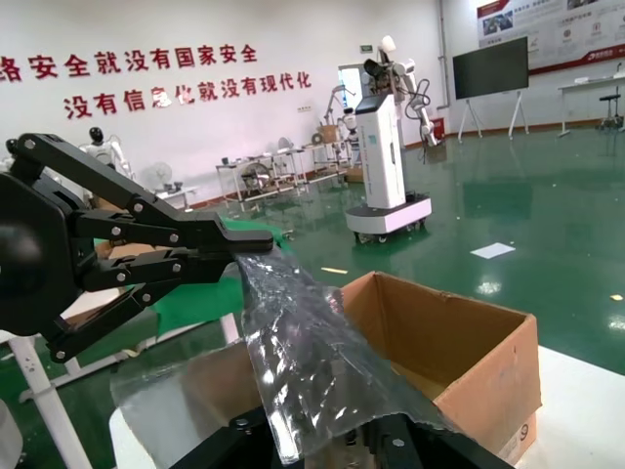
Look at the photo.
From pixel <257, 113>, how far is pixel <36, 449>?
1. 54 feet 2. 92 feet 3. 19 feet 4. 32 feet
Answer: 3
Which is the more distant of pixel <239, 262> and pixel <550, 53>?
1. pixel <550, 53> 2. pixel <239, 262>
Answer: 1
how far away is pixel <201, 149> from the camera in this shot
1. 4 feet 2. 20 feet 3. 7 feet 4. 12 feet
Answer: 2
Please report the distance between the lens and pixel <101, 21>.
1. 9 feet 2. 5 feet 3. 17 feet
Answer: 3
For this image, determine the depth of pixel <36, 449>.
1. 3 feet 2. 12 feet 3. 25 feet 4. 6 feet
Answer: 4
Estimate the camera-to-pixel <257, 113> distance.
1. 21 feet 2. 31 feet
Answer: 1
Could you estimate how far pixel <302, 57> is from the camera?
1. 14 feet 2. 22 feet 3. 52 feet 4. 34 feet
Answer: 2
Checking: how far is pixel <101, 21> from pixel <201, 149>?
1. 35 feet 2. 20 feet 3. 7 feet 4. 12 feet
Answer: 3
